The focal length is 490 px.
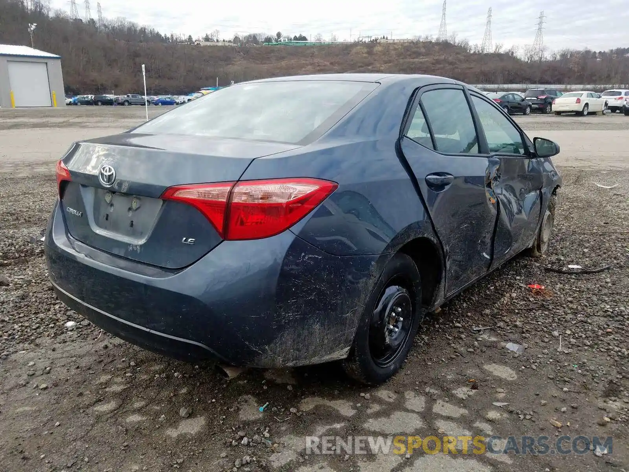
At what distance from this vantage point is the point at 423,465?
6.87 feet

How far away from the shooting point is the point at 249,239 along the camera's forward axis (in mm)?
1915

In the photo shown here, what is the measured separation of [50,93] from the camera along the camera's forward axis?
49.2 meters

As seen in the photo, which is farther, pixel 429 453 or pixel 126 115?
pixel 126 115

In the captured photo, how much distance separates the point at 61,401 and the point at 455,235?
2.33 m

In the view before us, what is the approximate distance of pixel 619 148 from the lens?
14.2 m

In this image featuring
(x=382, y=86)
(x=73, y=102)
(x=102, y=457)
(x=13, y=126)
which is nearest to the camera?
(x=102, y=457)

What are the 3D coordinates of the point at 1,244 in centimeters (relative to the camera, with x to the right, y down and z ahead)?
(-312, 9, 488)

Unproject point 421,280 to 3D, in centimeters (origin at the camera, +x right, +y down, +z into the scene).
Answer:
(63, 26, 291)

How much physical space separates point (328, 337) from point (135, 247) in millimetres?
929

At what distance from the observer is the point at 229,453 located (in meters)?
2.16

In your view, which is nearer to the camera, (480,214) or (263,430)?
(263,430)

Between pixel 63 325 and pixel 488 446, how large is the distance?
275cm

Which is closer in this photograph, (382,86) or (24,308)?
(382,86)

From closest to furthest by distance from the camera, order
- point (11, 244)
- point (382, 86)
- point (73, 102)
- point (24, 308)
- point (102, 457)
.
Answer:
point (102, 457) → point (382, 86) → point (24, 308) → point (11, 244) → point (73, 102)

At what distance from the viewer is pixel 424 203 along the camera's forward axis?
256 centimetres

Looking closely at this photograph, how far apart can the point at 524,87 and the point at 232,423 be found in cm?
7245

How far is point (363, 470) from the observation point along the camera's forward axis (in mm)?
2070

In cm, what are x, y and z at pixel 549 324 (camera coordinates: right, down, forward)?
(164, 62, 341)

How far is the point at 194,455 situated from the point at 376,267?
116 centimetres

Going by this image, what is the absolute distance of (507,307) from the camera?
3.71 meters

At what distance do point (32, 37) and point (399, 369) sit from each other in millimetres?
92344

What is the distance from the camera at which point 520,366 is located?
2889mm
